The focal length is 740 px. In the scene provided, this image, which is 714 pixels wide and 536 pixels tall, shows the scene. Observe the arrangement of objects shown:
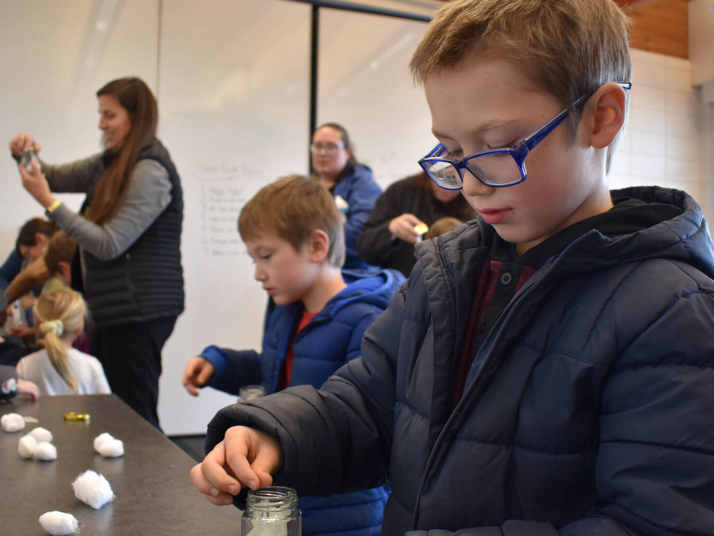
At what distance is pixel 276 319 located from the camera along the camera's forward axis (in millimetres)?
1862

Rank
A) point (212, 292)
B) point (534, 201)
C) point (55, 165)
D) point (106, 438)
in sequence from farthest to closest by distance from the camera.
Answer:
point (212, 292)
point (55, 165)
point (106, 438)
point (534, 201)

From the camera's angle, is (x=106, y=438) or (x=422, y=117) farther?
(x=422, y=117)

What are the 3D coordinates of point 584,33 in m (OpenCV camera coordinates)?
(0.25, -0.25, 0.81)

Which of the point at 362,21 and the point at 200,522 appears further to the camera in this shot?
the point at 362,21

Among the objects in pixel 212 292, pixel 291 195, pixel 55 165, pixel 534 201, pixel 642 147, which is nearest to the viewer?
pixel 534 201

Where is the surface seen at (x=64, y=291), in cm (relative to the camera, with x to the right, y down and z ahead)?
(-107, 9, 277)

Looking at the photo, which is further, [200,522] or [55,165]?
[55,165]

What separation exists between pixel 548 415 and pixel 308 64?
479 centimetres

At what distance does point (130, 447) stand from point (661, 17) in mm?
6946

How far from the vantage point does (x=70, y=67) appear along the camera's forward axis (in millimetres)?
4560

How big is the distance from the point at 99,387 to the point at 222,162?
266 cm

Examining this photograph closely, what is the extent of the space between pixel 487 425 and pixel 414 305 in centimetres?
24

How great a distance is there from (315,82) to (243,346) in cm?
190

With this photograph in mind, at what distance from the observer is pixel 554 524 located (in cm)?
73

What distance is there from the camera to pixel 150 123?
2.69 meters

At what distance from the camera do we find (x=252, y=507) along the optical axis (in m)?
0.68

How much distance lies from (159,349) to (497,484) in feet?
7.11

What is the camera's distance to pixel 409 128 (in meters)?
5.56

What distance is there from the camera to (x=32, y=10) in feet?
14.7

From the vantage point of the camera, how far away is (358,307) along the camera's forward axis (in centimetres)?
162

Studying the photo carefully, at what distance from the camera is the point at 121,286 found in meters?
2.65

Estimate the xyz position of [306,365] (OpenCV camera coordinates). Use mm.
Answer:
(-108, 211, 1604)
